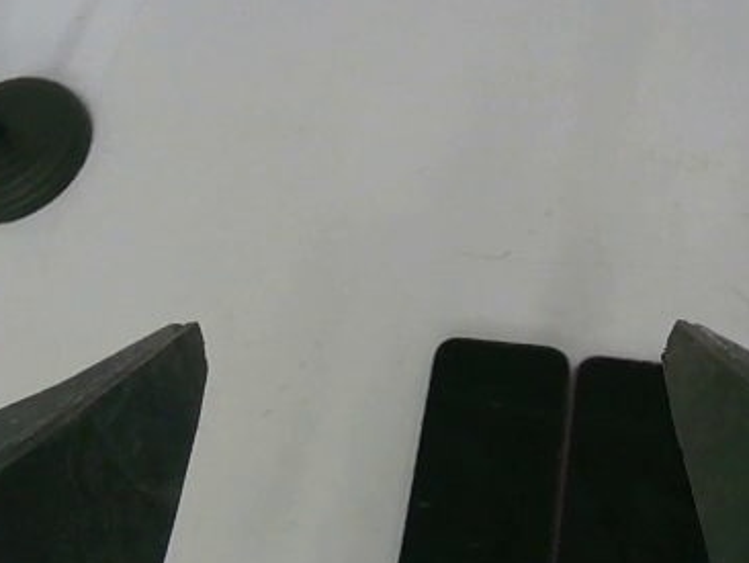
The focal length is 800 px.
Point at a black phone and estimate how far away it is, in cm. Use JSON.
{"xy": [481, 510], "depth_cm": 38.1}
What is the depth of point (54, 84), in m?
0.549
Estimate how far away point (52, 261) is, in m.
0.497
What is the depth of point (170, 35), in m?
0.572
